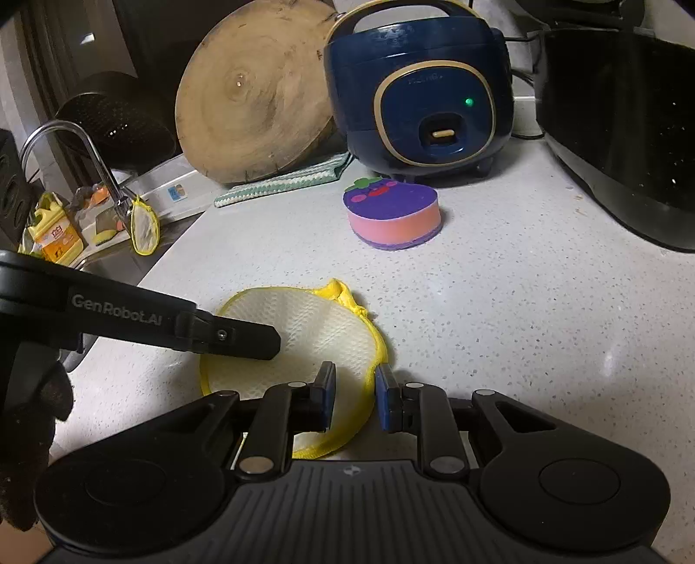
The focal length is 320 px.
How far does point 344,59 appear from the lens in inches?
10.36

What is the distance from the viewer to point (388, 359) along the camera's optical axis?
0.19m

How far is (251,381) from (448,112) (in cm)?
27.2

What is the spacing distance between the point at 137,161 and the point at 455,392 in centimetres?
86.6

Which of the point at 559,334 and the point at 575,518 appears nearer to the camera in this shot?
the point at 575,518

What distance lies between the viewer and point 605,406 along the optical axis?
0.394ft

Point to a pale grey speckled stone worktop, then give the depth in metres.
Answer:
(500,304), 0.195 metres

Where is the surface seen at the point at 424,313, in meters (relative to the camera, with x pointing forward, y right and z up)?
(0.209, 0.047, -0.014)

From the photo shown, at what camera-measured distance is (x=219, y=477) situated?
0.163 ft

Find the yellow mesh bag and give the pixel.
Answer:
(300, 347)

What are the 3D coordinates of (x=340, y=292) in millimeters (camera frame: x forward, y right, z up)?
(220, -8, 0)

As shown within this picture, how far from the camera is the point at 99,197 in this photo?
72.8cm

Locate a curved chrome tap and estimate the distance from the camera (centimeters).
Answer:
[98,160], 49.8 centimeters

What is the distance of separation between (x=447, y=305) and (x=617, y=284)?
5.06 inches

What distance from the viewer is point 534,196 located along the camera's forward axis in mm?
277

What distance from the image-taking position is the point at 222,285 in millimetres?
312

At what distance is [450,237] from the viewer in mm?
263

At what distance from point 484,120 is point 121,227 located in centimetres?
89.5

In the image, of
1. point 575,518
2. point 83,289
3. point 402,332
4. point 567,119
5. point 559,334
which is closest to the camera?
point 575,518

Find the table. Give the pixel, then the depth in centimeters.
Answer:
(521, 326), 17.6 centimeters

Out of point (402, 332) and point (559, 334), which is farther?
point (402, 332)
